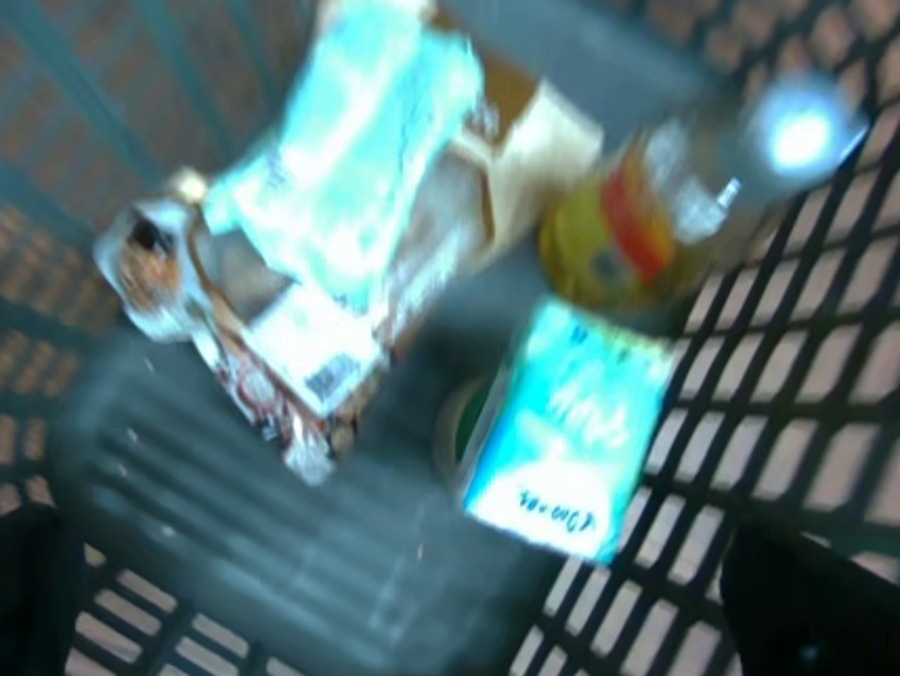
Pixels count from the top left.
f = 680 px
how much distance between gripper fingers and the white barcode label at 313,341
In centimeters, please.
~19 centimetres.

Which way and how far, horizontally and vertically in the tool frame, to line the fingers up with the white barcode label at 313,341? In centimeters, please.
3 centimetres to the left / 7 centimetres down.

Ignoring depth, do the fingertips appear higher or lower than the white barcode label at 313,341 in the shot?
Lower.

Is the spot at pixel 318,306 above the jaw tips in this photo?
Yes.

